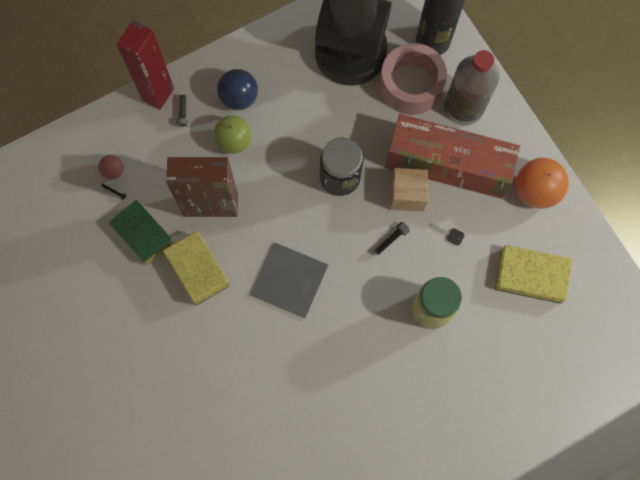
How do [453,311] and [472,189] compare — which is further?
[472,189]

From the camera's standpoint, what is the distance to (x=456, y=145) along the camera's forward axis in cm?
129.4

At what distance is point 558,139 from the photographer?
93.88 inches

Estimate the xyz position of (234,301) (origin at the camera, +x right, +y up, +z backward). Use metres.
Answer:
(-0.132, -0.095, -1.302)

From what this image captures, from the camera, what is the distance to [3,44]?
2.446 meters

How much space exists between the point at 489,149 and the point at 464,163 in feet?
0.150

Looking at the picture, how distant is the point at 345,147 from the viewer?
4.152ft

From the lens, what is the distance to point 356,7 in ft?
3.802

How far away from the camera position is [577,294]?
4.299 ft

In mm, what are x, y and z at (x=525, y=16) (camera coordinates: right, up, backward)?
(607, 660, -2485)

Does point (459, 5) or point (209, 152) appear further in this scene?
point (209, 152)

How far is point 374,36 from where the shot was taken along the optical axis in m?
1.273

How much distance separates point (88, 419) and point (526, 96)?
1.642 m

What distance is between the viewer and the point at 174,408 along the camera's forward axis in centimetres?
125.9

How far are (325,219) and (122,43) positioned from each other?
0.406 metres

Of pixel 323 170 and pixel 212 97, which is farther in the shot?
pixel 212 97

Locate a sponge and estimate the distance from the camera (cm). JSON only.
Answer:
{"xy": [533, 274], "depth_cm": 129.1}

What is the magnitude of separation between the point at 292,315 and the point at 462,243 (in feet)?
0.956
